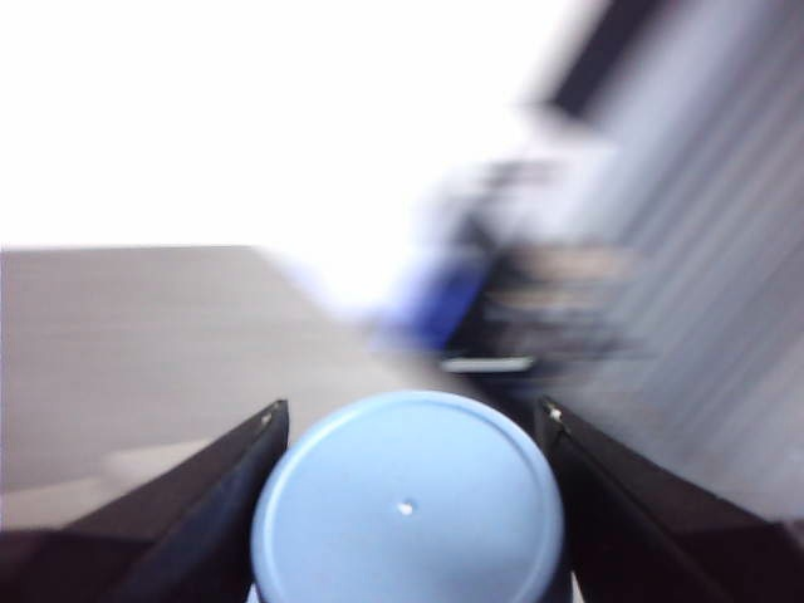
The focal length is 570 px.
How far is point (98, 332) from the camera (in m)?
0.631
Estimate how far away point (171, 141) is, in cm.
72.3
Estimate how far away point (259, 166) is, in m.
0.869
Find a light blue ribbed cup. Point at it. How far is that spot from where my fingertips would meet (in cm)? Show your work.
Where the fingertips would meet: at (410, 417), depth ≈ 13.3 cm
Light blue ribbed cup: at (415, 496), depth ≈ 9.9 cm
Ahead = object depth − fingertip depth = 9.9 − 13.3 = -3.4 cm
Right of the fingertips ≈ 0.1 cm
Down from the fingertips ≈ 0.7 cm
Total distance = √(ahead² + right² + down²) = √((-3.4)² + 0.1² + 0.7²) = 3.5 cm
